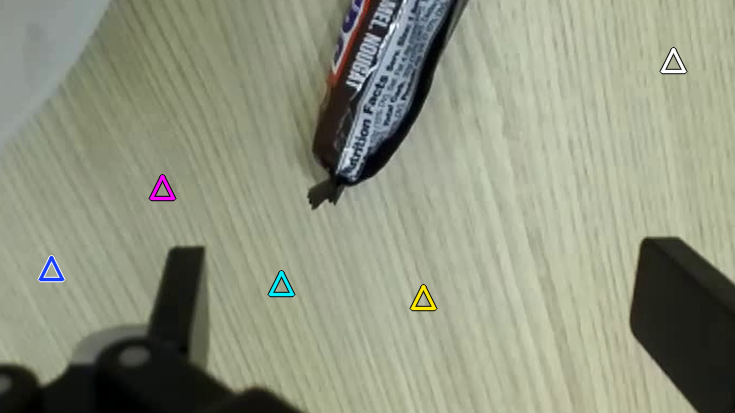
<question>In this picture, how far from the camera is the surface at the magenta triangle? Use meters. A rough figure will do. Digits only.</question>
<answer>0.27</answer>
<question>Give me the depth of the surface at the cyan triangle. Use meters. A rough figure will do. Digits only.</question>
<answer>0.28</answer>
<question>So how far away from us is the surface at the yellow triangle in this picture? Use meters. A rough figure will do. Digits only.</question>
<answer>0.29</answer>
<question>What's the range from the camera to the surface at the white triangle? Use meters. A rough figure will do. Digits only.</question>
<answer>0.27</answer>
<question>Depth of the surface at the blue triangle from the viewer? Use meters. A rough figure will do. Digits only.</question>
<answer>0.27</answer>
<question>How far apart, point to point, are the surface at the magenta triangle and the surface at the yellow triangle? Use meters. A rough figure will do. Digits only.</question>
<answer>0.10</answer>
